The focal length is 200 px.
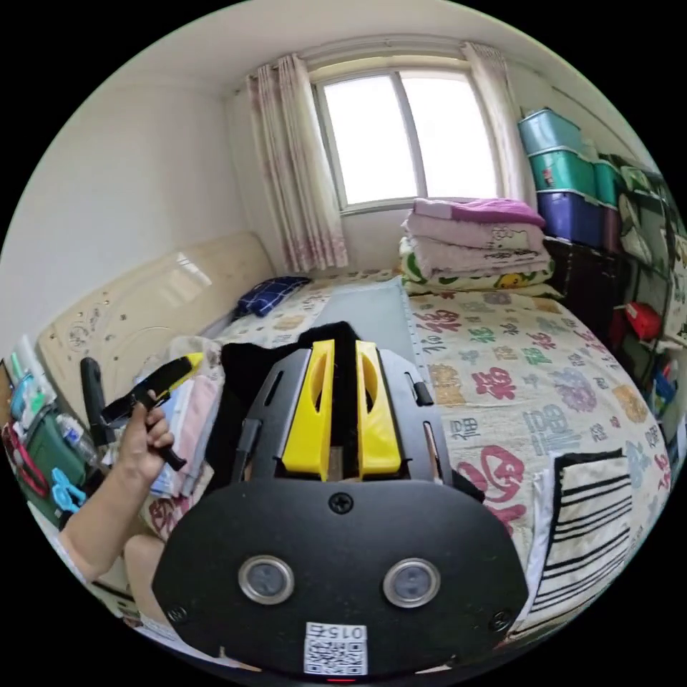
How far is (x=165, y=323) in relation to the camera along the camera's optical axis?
3.841ft

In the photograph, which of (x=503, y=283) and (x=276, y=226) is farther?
(x=276, y=226)

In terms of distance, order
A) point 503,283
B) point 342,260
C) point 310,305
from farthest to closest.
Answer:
point 342,260 → point 310,305 → point 503,283

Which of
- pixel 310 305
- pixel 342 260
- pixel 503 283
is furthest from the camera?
pixel 342 260

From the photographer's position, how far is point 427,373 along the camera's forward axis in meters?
0.707

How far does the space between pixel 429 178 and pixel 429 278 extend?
4.654 feet

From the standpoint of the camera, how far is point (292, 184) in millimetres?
1616

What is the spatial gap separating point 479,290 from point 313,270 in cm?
172.9

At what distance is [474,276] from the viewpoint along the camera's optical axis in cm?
109.4

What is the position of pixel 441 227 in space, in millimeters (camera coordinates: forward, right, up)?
(1029, 622, 752)

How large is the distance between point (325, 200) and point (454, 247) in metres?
1.305

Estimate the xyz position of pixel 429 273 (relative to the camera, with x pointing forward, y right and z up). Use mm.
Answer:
(1122, 547, 466)

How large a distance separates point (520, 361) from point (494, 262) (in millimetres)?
739

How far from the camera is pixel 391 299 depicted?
1.334m

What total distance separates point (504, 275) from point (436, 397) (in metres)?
1.077

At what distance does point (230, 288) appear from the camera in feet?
5.791

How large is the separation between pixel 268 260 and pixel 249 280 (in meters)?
0.477

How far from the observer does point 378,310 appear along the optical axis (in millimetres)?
1230

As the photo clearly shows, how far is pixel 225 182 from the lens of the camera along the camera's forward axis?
1.637 metres

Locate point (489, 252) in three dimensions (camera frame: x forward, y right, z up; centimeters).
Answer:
(99.7, 94.5, 61.1)

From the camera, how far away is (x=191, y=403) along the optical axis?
601 mm

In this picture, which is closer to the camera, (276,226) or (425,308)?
(425,308)
